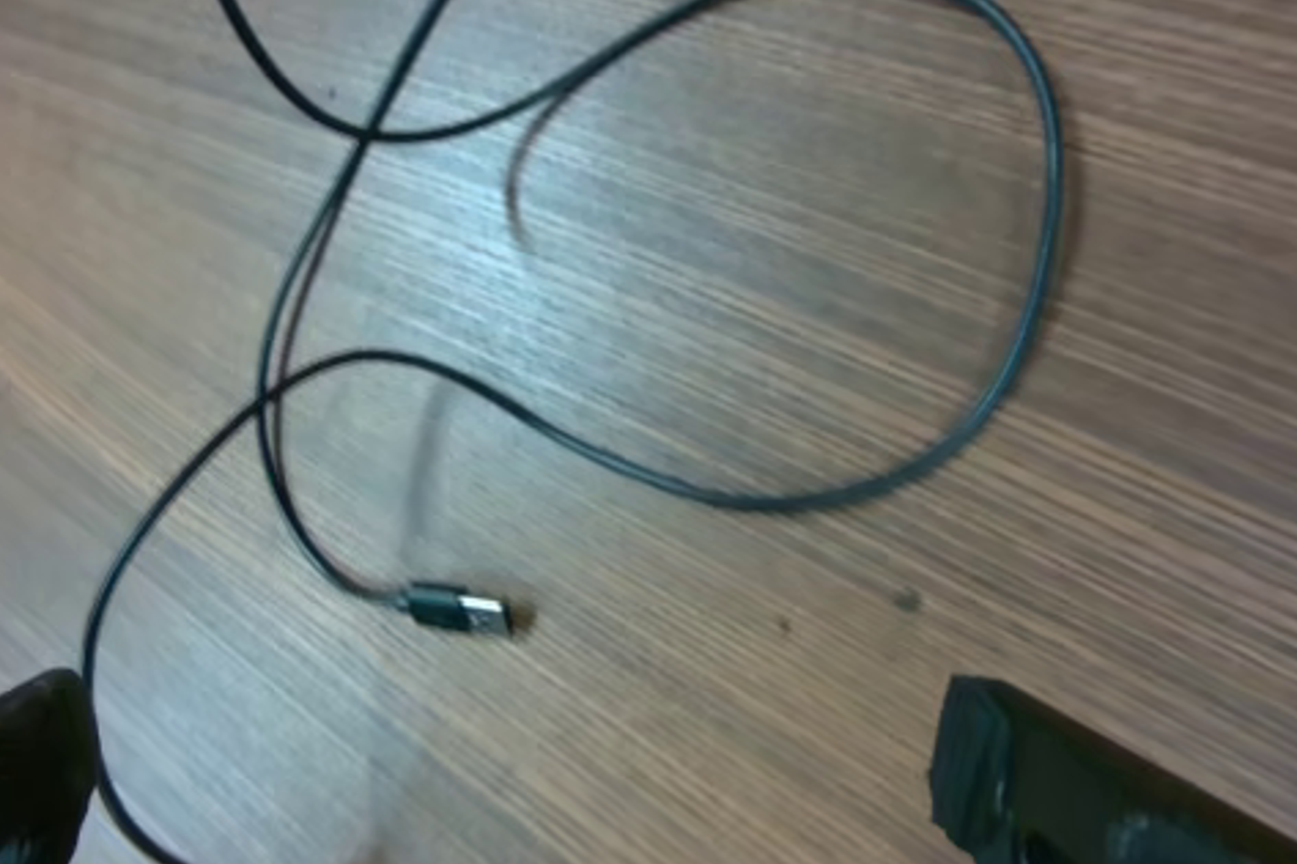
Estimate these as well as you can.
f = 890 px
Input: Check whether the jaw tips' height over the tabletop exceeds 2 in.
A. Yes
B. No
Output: A.
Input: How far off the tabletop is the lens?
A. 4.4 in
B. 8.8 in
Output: B.
